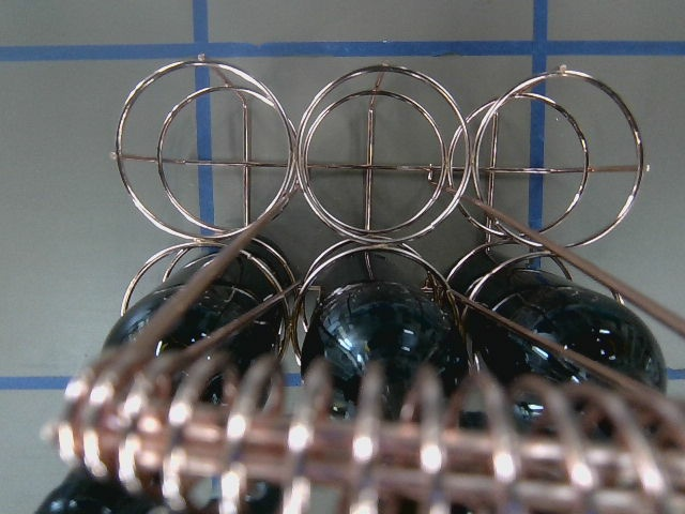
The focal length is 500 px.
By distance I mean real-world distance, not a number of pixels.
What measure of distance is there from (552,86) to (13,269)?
411 mm

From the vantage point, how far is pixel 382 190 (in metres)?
0.36

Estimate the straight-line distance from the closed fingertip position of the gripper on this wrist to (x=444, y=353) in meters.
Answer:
0.06

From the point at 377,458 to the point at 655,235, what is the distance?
345mm

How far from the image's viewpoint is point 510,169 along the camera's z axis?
14.05 inches

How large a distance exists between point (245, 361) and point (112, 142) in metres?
0.22

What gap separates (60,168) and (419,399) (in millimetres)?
308

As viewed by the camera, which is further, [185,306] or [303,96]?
[303,96]

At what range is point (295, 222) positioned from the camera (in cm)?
36.2

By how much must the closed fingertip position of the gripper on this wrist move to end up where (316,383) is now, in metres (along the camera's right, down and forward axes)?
(-0.023, -0.006, 0.044)

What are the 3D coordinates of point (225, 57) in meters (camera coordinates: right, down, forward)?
(-0.083, -0.140, 0.348)

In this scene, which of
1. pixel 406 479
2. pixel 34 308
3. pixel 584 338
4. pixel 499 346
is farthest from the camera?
pixel 34 308

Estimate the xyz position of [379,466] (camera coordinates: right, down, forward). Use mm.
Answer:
(8, 46, 109)

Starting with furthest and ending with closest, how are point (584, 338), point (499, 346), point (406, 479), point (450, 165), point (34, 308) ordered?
point (34, 308), point (450, 165), point (499, 346), point (584, 338), point (406, 479)

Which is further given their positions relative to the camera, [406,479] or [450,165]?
[450,165]

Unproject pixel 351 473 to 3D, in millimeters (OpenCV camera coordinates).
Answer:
(1, 46, 107)

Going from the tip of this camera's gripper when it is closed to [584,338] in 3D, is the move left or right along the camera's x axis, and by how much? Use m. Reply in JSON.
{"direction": "right", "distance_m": 0.085}

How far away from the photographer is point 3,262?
363 millimetres

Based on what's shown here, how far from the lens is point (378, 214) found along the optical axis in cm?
36.2

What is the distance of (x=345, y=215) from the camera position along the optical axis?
1.186 feet

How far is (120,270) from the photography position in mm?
364

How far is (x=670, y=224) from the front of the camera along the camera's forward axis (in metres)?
0.36

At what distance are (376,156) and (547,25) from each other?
150mm

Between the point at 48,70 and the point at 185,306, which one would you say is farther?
the point at 48,70

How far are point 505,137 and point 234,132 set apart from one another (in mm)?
193

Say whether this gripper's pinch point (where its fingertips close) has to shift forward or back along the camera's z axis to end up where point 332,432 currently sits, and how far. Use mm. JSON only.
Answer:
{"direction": "back", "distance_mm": 50}

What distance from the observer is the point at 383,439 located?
113 millimetres
